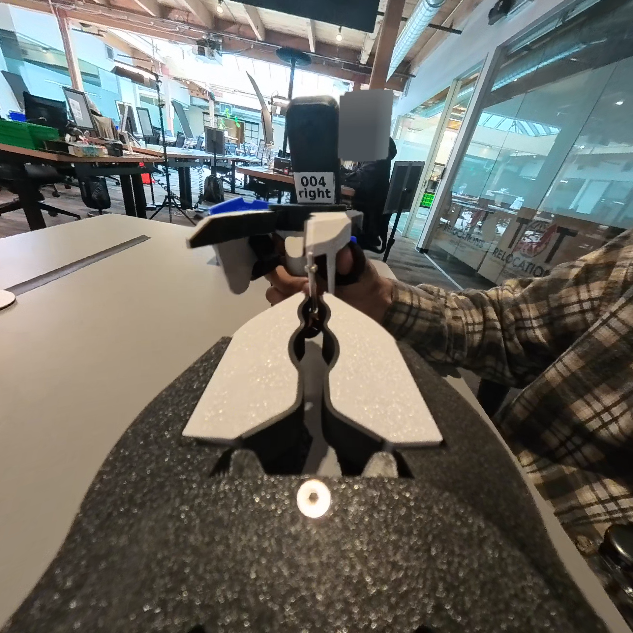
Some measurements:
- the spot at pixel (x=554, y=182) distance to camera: 211 cm
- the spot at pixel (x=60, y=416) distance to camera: 21 cm
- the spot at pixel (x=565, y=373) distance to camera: 30 cm
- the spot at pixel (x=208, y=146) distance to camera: 355 cm
